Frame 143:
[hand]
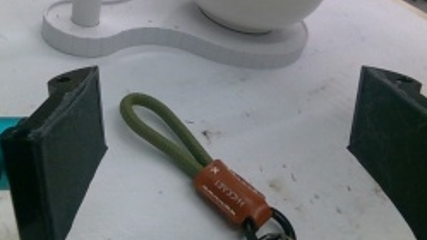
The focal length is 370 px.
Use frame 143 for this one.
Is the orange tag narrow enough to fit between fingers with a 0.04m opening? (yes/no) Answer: Yes.
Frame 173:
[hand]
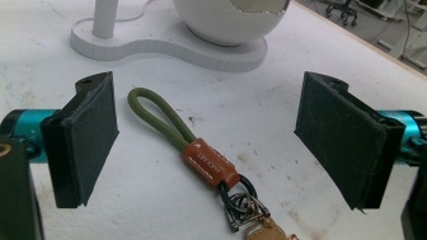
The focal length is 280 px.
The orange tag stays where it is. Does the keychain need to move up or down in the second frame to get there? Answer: Up.
